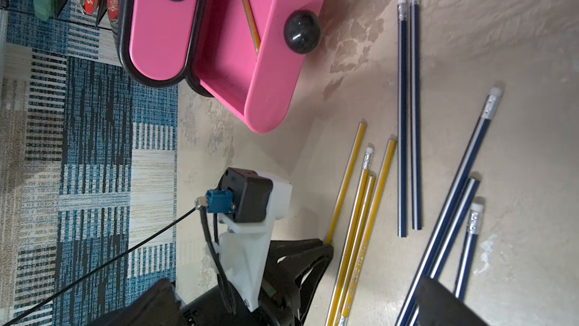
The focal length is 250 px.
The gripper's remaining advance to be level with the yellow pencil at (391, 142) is 141 millimeters.
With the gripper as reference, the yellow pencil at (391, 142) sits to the right.
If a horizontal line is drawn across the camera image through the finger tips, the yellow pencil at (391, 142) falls above it.
